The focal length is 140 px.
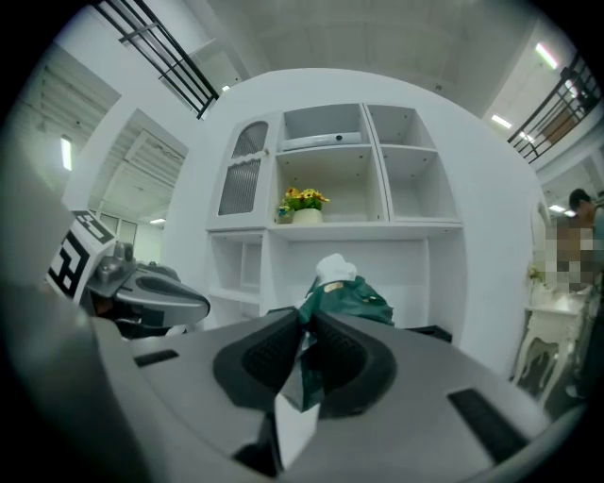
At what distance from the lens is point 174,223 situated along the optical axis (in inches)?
39.81

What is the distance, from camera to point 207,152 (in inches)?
42.46

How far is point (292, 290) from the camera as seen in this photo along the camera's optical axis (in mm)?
669

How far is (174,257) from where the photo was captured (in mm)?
937

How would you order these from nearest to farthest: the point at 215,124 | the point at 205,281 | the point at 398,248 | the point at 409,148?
the point at 409,148 < the point at 205,281 < the point at 398,248 < the point at 215,124

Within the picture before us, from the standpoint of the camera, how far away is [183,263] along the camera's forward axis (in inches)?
35.02

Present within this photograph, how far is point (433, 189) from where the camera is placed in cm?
46.2

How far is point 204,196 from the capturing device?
3.110 feet

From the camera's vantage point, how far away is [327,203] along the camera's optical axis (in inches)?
27.90

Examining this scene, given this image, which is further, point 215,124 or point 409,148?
point 215,124

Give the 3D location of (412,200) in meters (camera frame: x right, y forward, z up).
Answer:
(0.548, 0.614, 0.205)

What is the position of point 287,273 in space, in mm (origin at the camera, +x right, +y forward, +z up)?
(-87, 670, -157)

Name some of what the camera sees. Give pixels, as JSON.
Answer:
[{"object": "pack", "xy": [348, 298]}]

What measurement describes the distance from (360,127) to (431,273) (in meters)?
0.779

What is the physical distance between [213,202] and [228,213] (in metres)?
0.117

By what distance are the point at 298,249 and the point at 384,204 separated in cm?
43.3

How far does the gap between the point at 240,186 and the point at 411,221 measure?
643mm
